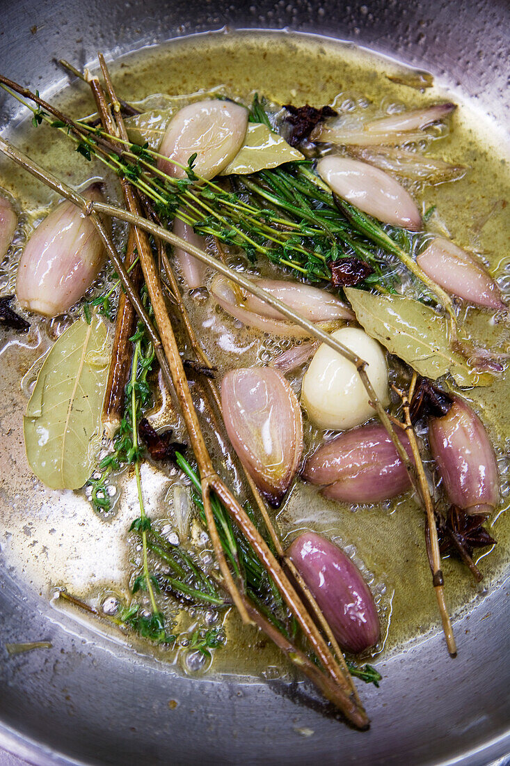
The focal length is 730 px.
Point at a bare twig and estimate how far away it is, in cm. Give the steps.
Pixel: (210, 472)
Opposite edges: (99, 53), (348, 711)
Apparent size = sqrt((348 - 99)**2 + (711 - 53)**2) = 704 px
Actual size ~ 21.6 cm
Distance from the camera = focal length * actual size / apparent size = 730 * 21.6 / 704 = 22.4 cm
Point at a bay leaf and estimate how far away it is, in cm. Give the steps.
Pixel: (69, 407)
Opposite edges: (52, 489), (93, 317)
Apparent size = sqrt((93 - 52)**2 + (489 - 317)**2) = 177 px
Actual size ~ 6.1 cm
Distance from the camera = focal length * actual size / apparent size = 730 * 6.1 / 177 = 25.2 cm
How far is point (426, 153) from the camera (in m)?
0.277
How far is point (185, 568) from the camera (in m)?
0.250
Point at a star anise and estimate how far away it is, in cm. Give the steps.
Pixel: (463, 536)
Opposite edges: (448, 511), (482, 576)
Apparent size = sqrt((482 - 448)**2 + (576 - 511)**2) = 73 px
Actual size ~ 2.5 cm
Distance from the camera = focal length * actual size / apparent size = 730 * 2.5 / 73 = 25.0 cm
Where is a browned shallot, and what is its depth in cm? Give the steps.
Pixel: (289, 296)
Opposite edges: (213, 296), (353, 315)
Apparent size = sqrt((353 - 213)**2 + (315 - 296)**2) = 141 px
Actual size ~ 4.9 cm
Distance from the camera = focal length * actual size / apparent size = 730 * 4.9 / 141 = 25.4 cm
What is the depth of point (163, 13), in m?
0.290
